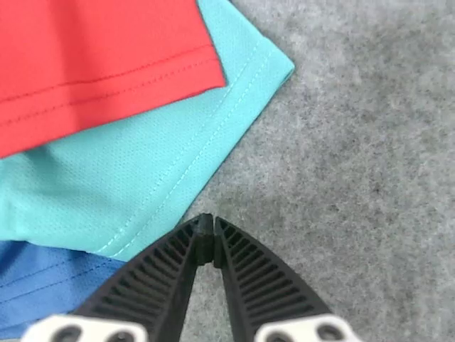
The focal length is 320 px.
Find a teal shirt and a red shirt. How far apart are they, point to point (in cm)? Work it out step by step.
Teal shirt: at (129, 186), depth ≈ 13.6 cm
Red shirt: at (99, 58), depth ≈ 13.7 cm
Gap in the image plane ≈ 5.6 cm
Depth gap = 13.7 - 13.6 = 0.1 cm
Distance = √(gap in the image plane² + depth gap²) = √(5.6² + 0.1²) = 5.6 cm
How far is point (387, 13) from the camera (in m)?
0.144
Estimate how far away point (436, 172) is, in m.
0.136
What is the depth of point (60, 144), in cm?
13.5
